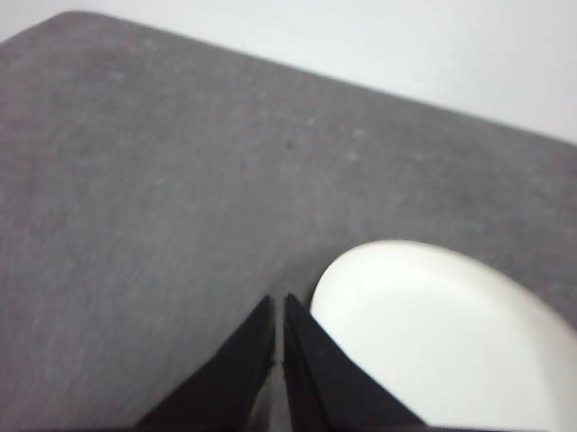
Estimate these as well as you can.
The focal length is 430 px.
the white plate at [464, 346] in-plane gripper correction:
0.128 m to the right; 0.128 m down
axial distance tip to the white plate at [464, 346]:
0.144 m
